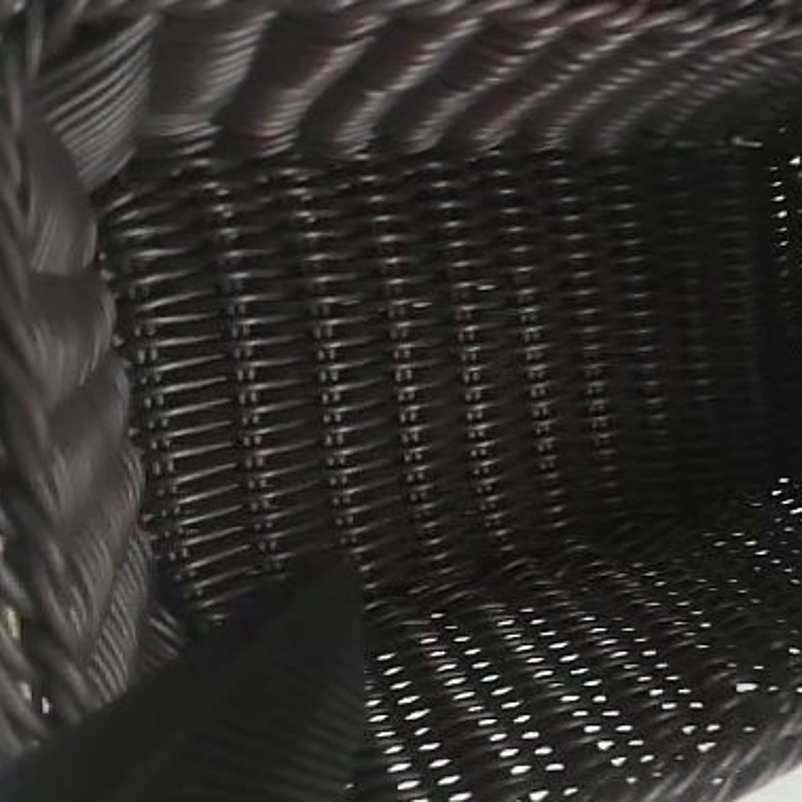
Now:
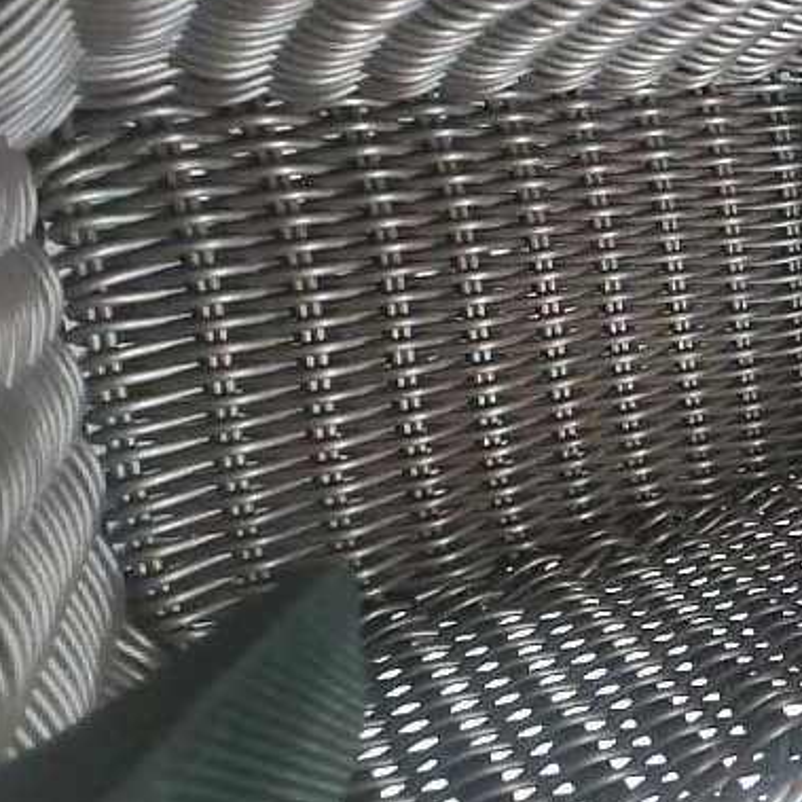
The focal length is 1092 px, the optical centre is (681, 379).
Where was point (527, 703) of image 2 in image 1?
[510, 680]
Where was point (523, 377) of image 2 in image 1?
[506, 396]
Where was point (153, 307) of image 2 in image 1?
[190, 328]
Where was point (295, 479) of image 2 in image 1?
[306, 480]
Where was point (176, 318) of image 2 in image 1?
[209, 337]
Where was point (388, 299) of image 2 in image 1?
[390, 325]
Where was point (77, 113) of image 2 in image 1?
[131, 162]
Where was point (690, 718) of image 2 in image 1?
[654, 693]
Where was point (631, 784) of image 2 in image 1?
[602, 746]
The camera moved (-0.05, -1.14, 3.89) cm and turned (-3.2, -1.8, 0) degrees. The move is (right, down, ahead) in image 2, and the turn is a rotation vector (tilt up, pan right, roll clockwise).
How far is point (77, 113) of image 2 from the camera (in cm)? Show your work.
In image 1: (131, 162)
Lens distortion: small
Corrected for the turn = (131, 162) rotated by (3.2, 1.8, 0) degrees = (167, 102)
Disparity in x = 167 - 77 = 90 px
Pixels from centre = 167 - 681 = -514 px
Depth = (focal length · move right - pixels from centre · move ahead) / disparity = (1092 · (-0.05) - (-514) · 3.89) / 90 = (-54.6 - (-1999.46)) / 90 = 1944.86 / 90 = 21.6 cm
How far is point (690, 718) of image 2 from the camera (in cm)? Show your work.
In image 1: (654, 693)
Lens distortion: small
Corrected for the turn = (654, 693) rotated by (3.2, 1.8, 0) degrees = (688, 628)
Disparity in y = 628 - 718 = -90 px
Pixels from centre = 628 - 379 = 249 px
Depth = (focal length · move down - pixels from centre · move ahead) / disparity = (1092 · (-1.14) - 249 · 3.89) / (-90) = (-1244.88 - 968.61) / (-90) = -2213.49 / (-90) = 24.6 cm
